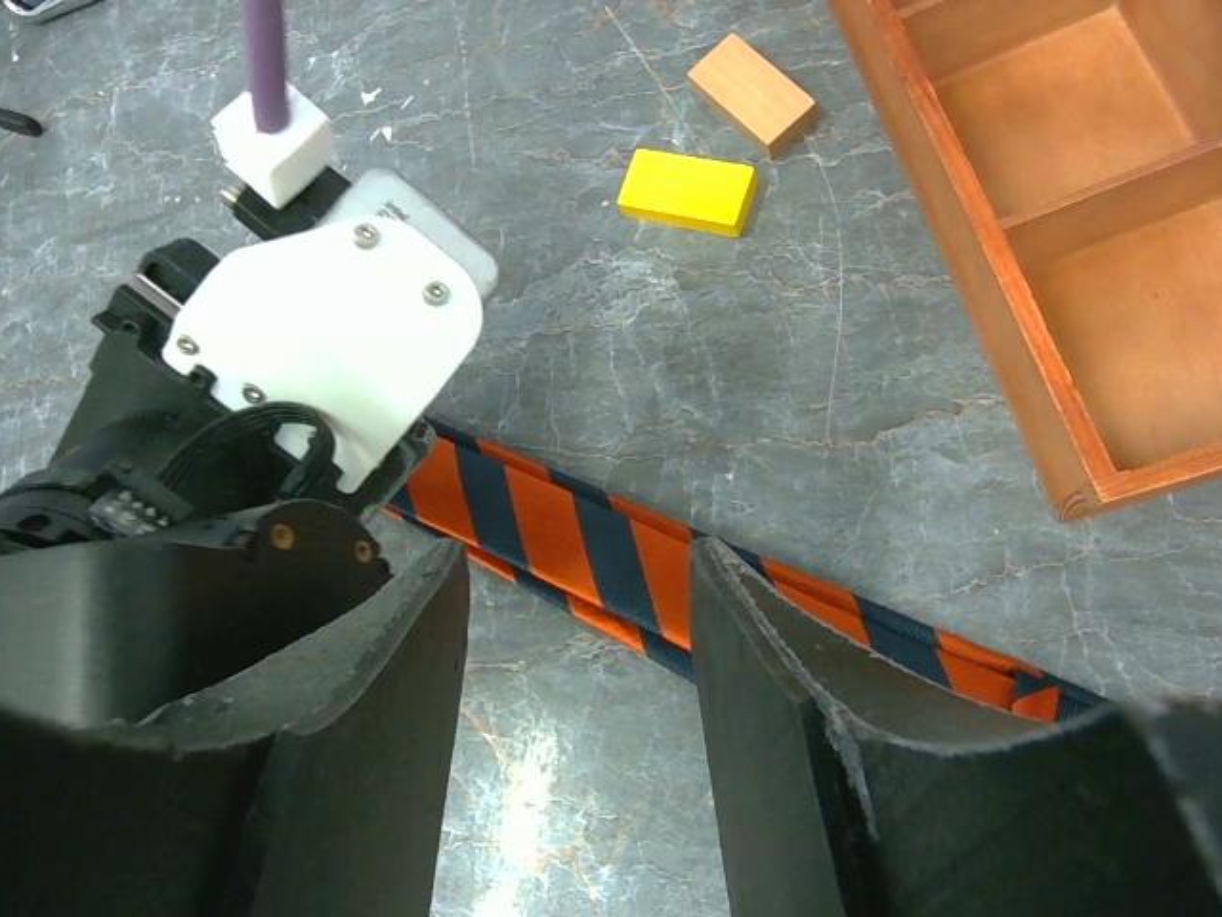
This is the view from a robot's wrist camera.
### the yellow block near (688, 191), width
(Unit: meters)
0.028 meters.

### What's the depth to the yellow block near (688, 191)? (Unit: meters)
0.322 meters.

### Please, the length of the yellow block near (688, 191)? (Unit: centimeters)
5.2 centimeters.

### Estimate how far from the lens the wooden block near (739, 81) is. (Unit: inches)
12.8 inches.

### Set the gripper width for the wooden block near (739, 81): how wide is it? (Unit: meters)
0.027 meters.

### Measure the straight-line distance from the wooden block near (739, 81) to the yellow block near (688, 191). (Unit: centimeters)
4.9 centimeters.

